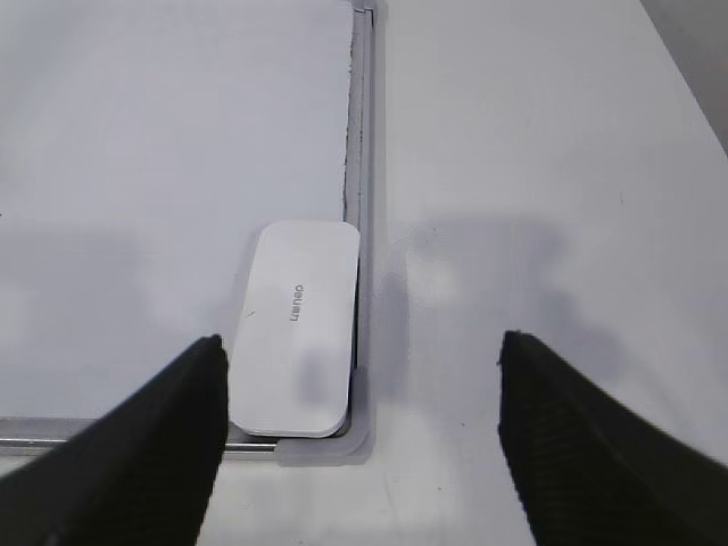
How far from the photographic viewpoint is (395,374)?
0.32 m

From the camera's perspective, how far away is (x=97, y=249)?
36.6cm

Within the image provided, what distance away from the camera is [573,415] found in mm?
87

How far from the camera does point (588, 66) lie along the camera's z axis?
486 millimetres

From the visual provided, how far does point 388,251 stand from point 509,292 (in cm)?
8.2

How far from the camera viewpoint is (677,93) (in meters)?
0.47

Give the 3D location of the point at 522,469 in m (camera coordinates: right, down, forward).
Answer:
(0.030, 0.041, 0.107)

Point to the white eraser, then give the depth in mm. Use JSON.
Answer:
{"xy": [298, 328], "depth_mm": 288}

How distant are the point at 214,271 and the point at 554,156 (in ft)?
0.86

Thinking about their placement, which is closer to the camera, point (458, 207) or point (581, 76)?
point (458, 207)

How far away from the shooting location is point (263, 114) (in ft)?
1.46

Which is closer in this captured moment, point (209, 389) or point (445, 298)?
point (209, 389)

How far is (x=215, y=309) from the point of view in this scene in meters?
0.34

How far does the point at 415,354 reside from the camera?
32.9 centimetres

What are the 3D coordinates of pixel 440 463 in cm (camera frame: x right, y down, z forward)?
(3.9, 11.1, 29.3)

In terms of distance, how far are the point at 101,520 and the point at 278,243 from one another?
10.31 inches

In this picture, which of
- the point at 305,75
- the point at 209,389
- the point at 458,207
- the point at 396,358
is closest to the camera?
the point at 209,389

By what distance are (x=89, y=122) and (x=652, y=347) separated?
429 mm
